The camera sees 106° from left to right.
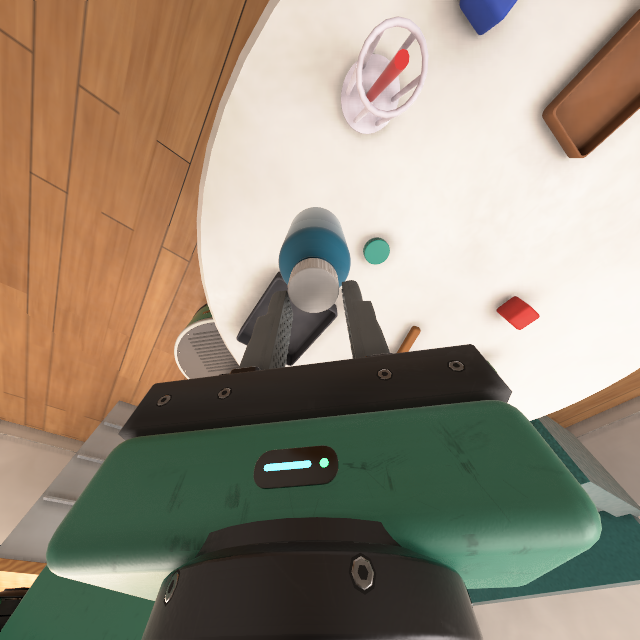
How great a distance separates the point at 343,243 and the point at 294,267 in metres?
0.044

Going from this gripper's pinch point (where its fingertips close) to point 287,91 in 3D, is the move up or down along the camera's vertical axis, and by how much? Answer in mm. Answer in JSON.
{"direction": "up", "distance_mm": 284}

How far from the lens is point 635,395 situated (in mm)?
1792

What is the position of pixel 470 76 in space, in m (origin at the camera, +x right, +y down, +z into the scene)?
(0.192, -0.311, 0.302)

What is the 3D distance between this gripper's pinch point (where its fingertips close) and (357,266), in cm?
30.4

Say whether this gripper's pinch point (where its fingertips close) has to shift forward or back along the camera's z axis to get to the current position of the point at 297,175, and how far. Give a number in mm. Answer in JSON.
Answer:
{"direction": "forward", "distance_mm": 199}

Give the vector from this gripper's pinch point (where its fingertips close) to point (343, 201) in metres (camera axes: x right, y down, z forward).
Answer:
(0.041, -0.177, 0.220)

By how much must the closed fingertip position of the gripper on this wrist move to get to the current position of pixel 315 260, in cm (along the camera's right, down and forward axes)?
(0.0, -2.2, -1.6)

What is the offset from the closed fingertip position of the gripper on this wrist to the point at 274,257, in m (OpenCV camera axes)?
(-0.081, -0.100, 0.272)

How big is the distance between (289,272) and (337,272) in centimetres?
3.5

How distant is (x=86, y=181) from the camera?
0.987 metres

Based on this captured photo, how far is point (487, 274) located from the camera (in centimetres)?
45.7

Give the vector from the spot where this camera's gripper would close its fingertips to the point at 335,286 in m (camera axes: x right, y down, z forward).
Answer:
(0.012, -0.005, -0.020)

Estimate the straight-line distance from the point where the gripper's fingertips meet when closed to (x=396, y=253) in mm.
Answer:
322

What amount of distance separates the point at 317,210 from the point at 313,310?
0.115 meters

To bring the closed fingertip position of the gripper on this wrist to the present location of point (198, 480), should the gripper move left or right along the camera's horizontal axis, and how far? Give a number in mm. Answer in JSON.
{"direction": "left", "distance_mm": 25}

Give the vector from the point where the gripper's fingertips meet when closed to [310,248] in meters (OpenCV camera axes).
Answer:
(-0.004, -0.034, -0.003)

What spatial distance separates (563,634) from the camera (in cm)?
158.3

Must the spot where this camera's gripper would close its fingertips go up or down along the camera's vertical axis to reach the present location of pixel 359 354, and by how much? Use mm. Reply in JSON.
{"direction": "down", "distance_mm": 29}

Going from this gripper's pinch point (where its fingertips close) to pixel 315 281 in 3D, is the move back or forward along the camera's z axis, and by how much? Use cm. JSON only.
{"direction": "back", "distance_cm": 2.2}
